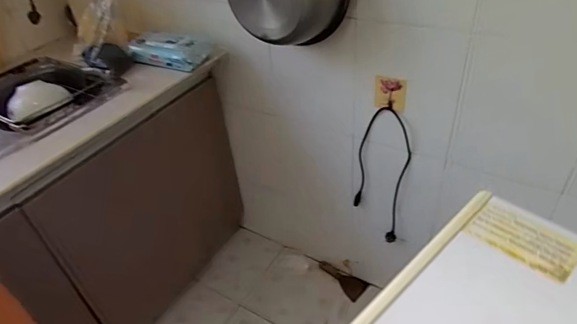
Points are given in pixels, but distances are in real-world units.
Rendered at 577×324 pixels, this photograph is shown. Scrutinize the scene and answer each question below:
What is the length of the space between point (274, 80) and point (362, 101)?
268 millimetres

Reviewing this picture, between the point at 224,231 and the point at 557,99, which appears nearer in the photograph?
the point at 557,99

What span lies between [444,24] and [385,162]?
1.286 feet

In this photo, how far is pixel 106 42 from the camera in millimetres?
1118

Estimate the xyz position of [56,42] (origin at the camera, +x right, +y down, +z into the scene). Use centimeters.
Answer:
(-73.0, -37.7, 129.2)

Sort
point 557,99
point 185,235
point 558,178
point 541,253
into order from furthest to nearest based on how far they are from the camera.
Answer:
1. point 185,235
2. point 558,178
3. point 557,99
4. point 541,253

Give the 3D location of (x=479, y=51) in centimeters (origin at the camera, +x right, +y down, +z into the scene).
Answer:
(38.4, -22.2, 82.5)

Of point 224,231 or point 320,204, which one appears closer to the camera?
point 320,204

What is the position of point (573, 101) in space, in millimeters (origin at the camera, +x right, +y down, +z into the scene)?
(550, -116, 793)

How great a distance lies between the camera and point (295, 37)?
0.889 metres

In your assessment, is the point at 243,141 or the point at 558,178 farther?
the point at 243,141

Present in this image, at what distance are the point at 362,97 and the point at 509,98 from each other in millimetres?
320

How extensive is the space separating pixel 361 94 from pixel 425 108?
0.519 ft

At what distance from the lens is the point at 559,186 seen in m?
0.897

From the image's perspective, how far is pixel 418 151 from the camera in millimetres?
1029

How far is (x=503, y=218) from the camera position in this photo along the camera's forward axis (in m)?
0.535

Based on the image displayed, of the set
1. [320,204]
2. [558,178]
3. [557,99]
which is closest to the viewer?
[557,99]

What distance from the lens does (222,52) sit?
3.837 ft

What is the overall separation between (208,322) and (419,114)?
94.6cm

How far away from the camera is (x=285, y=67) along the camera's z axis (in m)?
1.107

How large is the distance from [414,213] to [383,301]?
70.7 centimetres

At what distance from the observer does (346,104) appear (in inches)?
41.57

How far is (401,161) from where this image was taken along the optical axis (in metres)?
1.068
